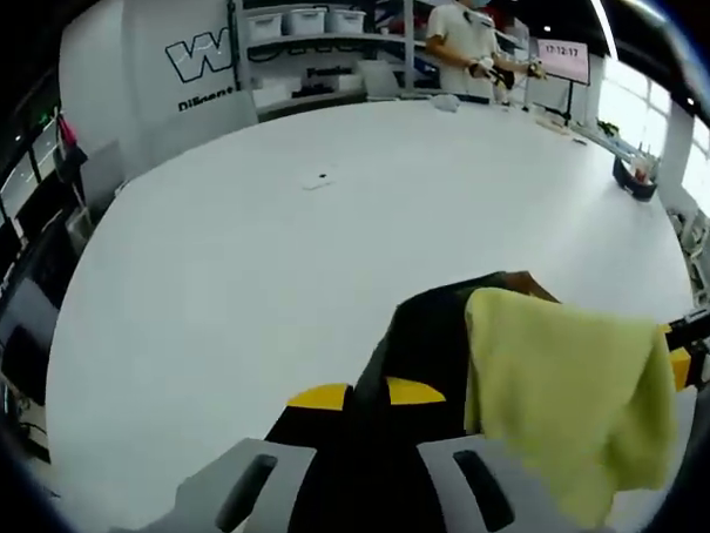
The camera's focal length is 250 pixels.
<question>Estimate depth: pixel (x=535, y=244).
A. 0.388 meters
B. 0.200 meters
C. 0.103 meters
D. 0.053 meters</question>
<answer>B</answer>
<question>Pixel (x=272, y=276) — depth?
A. 0.548 meters
B. 0.188 meters
C. 0.321 meters</question>
<answer>B</answer>
<question>depth of pixel (x=318, y=372)
A. 0.085 meters
B. 0.131 meters</question>
<answer>B</answer>
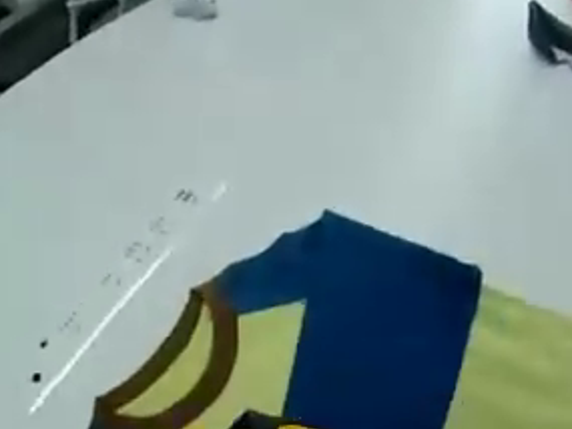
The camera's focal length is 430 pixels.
<question>Estimate depth: pixel (x=275, y=413).
A. 0.265 meters
B. 0.445 meters
C. 0.158 meters
D. 0.094 meters</question>
<answer>A</answer>
<question>Pixel (x=281, y=357) — depth?
A. 0.522 meters
B. 0.294 meters</question>
<answer>B</answer>
<question>depth of pixel (x=71, y=229)
A. 0.410 meters
B. 0.201 meters</question>
<answer>A</answer>
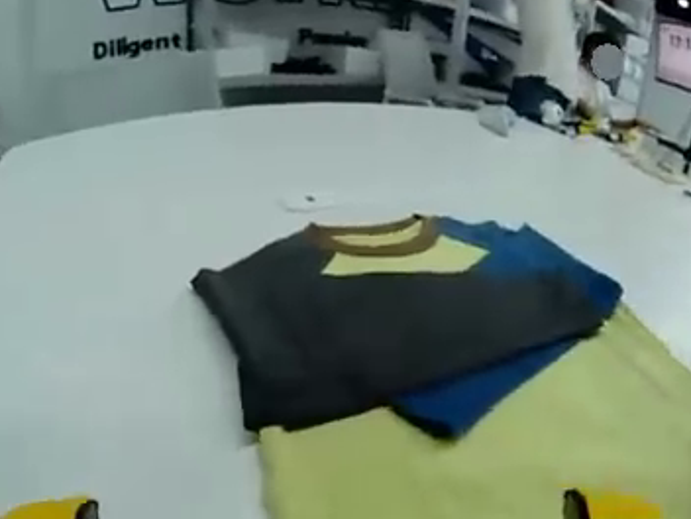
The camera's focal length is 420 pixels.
<question>Estimate depth: pixel (x=370, y=307).
A. 0.174 meters
B. 0.103 meters
C. 0.061 meters
D. 0.294 meters</question>
<answer>D</answer>
<question>Pixel (x=203, y=14) — depth?
A. 1.624 meters
B. 2.803 meters</question>
<answer>A</answer>
<question>depth of pixel (x=619, y=280)
A. 0.605 meters
B. 0.397 meters</question>
<answer>B</answer>
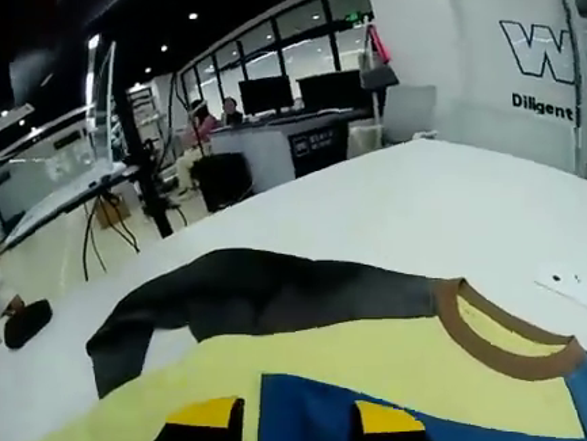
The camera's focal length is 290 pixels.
<question>Estimate depth: pixel (x=388, y=46).
A. 1.434 meters
B. 0.715 meters
C. 1.012 meters
D. 2.031 meters</question>
<answer>D</answer>
<question>Pixel (x=205, y=386) — depth?
A. 0.268 meters
B. 0.434 meters
C. 0.704 meters
D. 0.165 meters</question>
<answer>D</answer>
<question>depth of pixel (x=302, y=369)
A. 0.172 meters
B. 0.276 meters</question>
<answer>A</answer>
